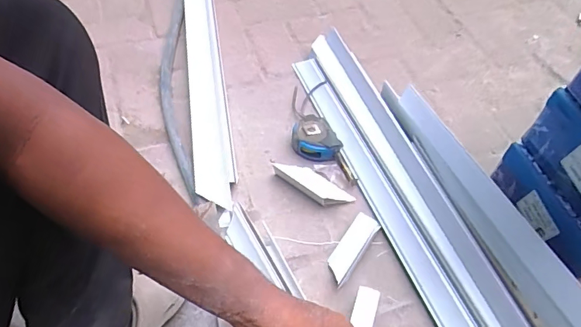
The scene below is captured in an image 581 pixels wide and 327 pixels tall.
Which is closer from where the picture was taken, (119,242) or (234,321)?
(119,242)

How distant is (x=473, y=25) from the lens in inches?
44.17

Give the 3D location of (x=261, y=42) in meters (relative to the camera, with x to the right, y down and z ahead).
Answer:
(-0.070, -0.292, 1.049)

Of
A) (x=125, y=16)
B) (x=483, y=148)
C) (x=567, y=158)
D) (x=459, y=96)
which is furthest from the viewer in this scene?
(x=125, y=16)

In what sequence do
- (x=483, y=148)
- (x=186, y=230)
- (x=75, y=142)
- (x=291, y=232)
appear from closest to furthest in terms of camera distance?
(x=75, y=142)
(x=186, y=230)
(x=291, y=232)
(x=483, y=148)

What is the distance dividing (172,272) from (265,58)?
734 mm

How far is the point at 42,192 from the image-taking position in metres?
0.32

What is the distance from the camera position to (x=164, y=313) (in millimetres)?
616

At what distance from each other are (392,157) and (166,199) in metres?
0.57

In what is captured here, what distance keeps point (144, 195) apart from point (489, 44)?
101.6cm

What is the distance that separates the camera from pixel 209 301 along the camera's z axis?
15.02 inches

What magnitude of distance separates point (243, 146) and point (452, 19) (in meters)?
0.69

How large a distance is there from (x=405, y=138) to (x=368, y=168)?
94mm

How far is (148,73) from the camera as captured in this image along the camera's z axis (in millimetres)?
966

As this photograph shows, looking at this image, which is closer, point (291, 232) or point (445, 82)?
point (291, 232)

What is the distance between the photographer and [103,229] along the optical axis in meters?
0.34

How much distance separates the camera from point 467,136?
2.941 ft

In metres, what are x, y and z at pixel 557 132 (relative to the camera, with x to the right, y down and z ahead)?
(0.401, -0.047, 0.652)

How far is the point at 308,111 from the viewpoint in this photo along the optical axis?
35.38 inches

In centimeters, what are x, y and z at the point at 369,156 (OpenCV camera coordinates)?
(15.8, -1.5, 86.4)

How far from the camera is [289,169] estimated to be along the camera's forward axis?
0.80 m

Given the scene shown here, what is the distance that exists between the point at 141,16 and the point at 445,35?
769mm

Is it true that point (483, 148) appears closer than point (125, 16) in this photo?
Yes
